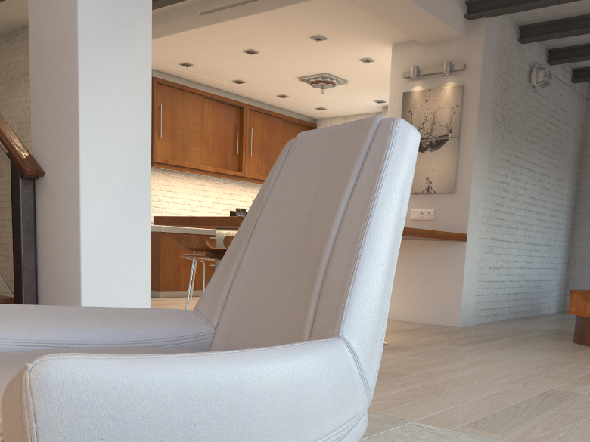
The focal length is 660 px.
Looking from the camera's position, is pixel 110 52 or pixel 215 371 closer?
pixel 215 371

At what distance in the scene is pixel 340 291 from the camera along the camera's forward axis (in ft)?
4.51

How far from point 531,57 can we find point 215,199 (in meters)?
4.71

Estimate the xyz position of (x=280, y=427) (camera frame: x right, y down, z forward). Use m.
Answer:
(-0.03, 0.34, 1.06)

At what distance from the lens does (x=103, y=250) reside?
11.5 ft

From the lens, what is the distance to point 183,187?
9628mm

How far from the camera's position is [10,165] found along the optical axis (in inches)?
144

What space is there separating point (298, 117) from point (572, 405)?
8342mm

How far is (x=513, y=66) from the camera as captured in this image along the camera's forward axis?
7.21m

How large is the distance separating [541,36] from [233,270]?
6.26m

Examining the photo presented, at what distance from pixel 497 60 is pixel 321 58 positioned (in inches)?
77.9

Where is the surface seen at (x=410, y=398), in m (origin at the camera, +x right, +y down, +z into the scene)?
(0.56, 0.85, 3.09)

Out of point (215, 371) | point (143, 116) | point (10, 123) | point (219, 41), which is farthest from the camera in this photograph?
point (10, 123)

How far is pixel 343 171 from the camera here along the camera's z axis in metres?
1.58

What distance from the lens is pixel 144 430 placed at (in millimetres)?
882

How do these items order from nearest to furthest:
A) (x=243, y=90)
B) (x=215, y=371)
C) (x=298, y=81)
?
1. (x=215, y=371)
2. (x=298, y=81)
3. (x=243, y=90)

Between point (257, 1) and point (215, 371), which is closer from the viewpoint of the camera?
point (215, 371)

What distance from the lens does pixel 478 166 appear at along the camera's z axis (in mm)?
6675

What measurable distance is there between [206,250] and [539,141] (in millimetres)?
4583

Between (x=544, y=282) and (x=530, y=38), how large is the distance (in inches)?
117

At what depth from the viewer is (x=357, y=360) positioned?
51.6 inches

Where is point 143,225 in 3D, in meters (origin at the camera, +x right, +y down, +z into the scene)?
(-0.83, 0.03, 3.72)

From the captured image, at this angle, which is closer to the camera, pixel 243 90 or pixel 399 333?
pixel 399 333
